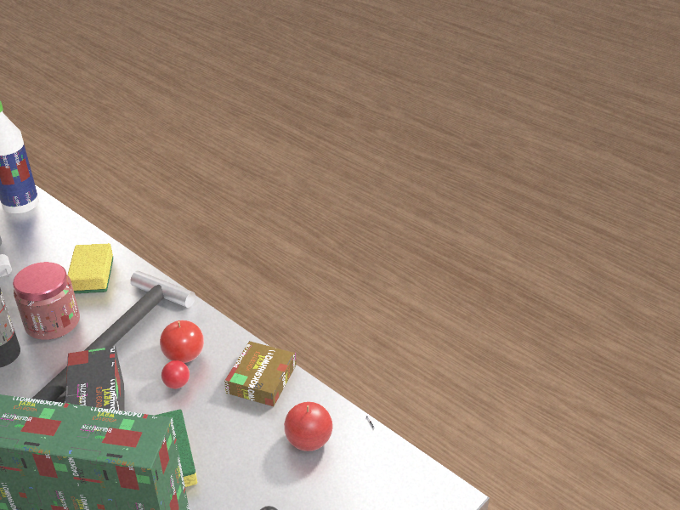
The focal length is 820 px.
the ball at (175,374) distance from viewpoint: 1.15 m.
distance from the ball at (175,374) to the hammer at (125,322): 0.15 m.
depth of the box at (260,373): 1.17 m.
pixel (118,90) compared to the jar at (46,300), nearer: The jar at (46,300).
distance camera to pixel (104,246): 1.39 m.
